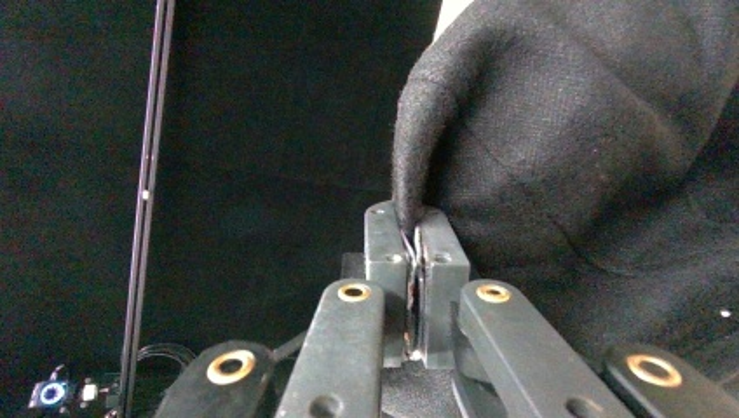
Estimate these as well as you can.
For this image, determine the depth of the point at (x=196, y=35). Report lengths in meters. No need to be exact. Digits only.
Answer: 1.03
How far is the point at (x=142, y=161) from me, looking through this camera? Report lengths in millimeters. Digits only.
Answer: 1025
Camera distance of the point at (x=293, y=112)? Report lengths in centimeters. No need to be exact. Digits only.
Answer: 121
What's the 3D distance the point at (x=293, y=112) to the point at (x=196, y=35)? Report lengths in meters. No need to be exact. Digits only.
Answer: 0.34
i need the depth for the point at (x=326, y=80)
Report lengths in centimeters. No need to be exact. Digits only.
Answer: 122
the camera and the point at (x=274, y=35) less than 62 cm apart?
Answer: No.
